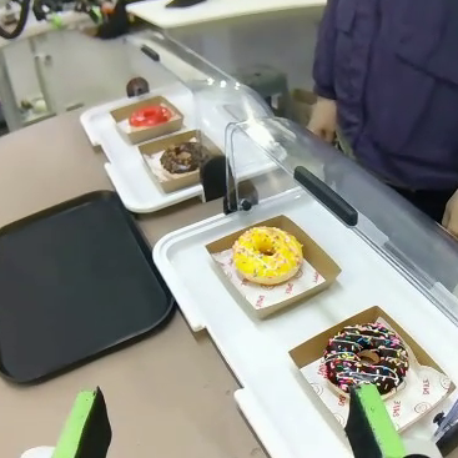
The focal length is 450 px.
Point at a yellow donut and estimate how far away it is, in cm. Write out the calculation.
Location: (268, 255)
Edge pixels: (233, 255), (302, 255)
Span in the image = 302 - 233 = 69 px
Physical span ≈ 9.0 cm
Depth = focal length · physical span / span in the image = 450 · 9.0 / 69 = 58.7 cm
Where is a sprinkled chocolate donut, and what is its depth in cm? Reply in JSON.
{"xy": [368, 352], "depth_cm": 46.7}
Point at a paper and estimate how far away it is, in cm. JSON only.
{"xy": [423, 389], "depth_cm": 43.7}
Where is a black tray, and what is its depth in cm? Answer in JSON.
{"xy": [74, 286], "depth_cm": 60.7}
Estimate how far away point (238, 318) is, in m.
0.552
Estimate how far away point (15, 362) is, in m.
0.513
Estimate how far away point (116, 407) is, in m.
0.470
